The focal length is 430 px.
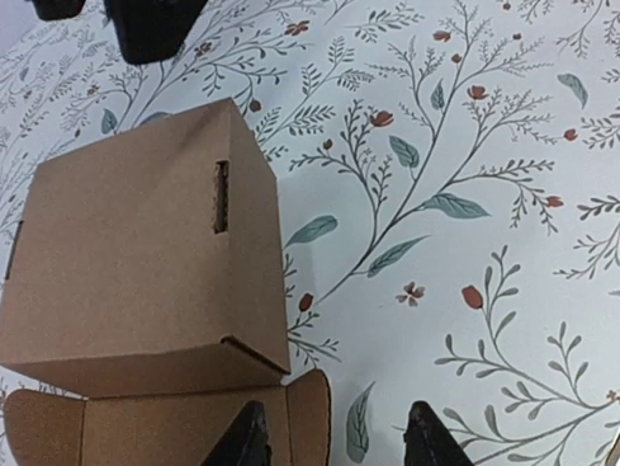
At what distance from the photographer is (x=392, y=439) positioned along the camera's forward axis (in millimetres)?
149

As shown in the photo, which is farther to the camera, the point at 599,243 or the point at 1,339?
the point at 599,243

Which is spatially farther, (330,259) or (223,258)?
(330,259)

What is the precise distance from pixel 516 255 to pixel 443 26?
0.550 feet

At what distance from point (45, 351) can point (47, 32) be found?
1.598 ft

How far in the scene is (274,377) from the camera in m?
0.160

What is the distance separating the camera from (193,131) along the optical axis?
16.5cm

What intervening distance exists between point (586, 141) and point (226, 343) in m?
0.193

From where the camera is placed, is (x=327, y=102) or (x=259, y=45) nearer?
(x=327, y=102)

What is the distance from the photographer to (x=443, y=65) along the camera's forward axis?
9.23 inches

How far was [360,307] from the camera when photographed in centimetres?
17.9

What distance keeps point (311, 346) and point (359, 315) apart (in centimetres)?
2.4

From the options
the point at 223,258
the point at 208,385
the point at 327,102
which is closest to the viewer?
the point at 223,258

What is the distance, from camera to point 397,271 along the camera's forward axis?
0.596 feet

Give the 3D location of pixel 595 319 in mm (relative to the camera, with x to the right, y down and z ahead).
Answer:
(115, 37, 147)

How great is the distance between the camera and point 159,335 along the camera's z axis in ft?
0.410

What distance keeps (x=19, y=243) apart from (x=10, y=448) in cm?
9.3

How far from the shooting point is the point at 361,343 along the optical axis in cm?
17.1

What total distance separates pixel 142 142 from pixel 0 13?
1.655 feet

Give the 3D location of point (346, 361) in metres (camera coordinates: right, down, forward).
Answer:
(0.014, 0.052, 0.169)

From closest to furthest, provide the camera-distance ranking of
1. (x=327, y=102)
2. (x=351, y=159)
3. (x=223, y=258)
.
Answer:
(x=223, y=258) → (x=351, y=159) → (x=327, y=102)

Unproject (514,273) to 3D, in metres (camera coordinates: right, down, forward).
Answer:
(0.085, 0.018, 0.167)

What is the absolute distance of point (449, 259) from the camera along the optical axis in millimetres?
178
